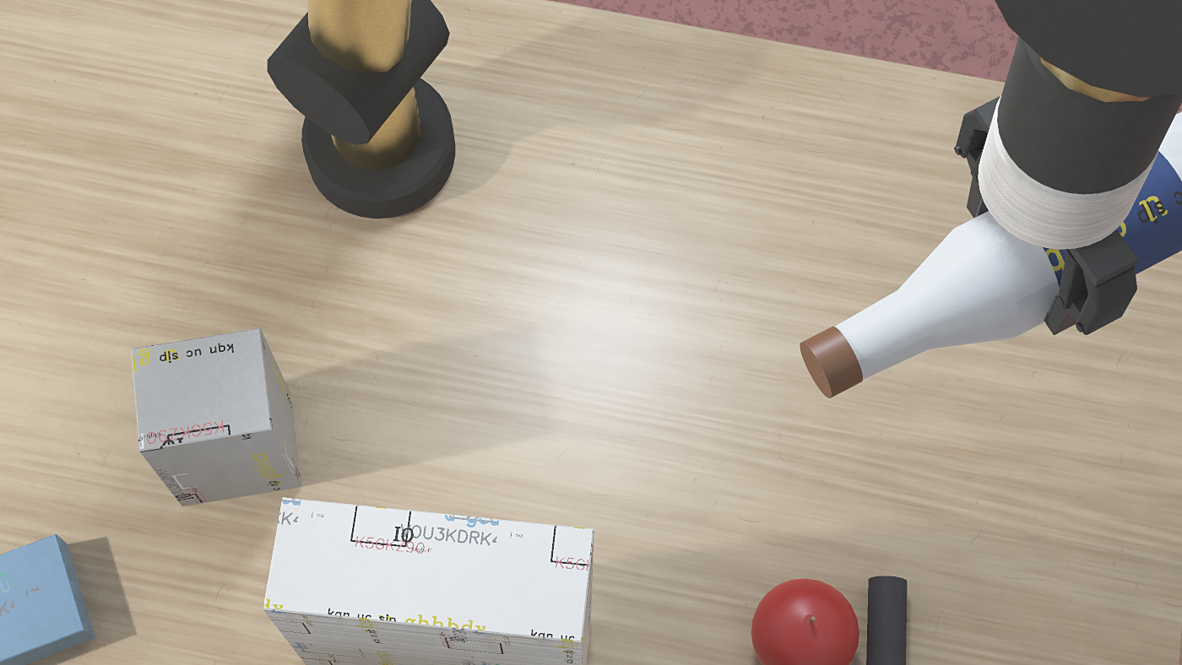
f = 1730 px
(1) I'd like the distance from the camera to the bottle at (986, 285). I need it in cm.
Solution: 80.7
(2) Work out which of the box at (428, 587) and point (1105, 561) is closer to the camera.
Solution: box at (428, 587)
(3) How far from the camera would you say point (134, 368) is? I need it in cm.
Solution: 105.3
